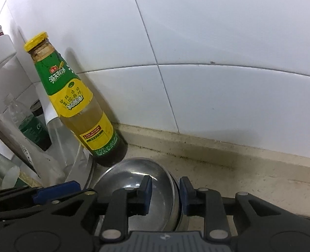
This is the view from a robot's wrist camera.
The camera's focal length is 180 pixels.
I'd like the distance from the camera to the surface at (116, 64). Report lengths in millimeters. Approx. 251 millimeters.
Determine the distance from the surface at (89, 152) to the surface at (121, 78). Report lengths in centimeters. Approx. 14.6 centimeters.
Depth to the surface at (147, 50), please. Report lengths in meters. Approx. 0.209 meters.
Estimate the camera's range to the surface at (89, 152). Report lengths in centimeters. Approx. 31.8 centimeters.
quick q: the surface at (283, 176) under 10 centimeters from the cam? Nope.
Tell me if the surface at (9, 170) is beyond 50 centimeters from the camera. Nope.
